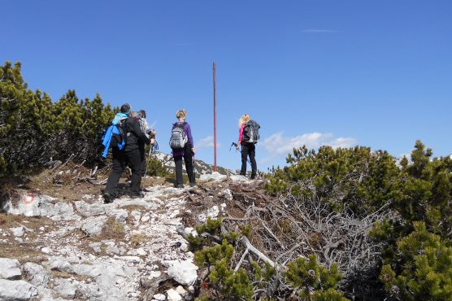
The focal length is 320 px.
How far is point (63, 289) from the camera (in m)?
3.865
